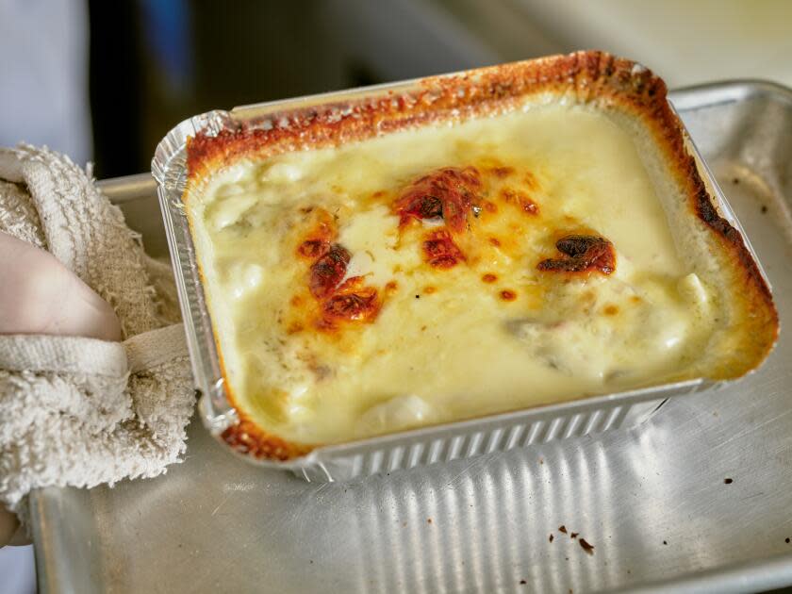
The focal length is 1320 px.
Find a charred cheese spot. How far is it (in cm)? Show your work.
Pixel: (441, 197)
Endpoints: (394, 211), (480, 186)
Size in pixels = √((480 - 394)² + (211 - 186)²) = 90 px
Actual size ≈ 3.1 cm
Depth = focal length × actual size / size in pixels = 1320 × 3.1 / 90 = 45.5 cm
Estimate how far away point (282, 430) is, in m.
0.42
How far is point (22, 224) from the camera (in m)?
0.47
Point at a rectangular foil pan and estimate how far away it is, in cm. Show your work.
Pixel: (402, 440)
Endpoints: (166, 228), (642, 421)
Size in pixels = √((642 - 166)² + (421 - 228)²) = 514 px
Actual size ≈ 16.8 cm
Depth = focal length × actual size / size in pixels = 1320 × 16.8 / 514 = 43.1 cm
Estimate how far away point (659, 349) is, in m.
0.44
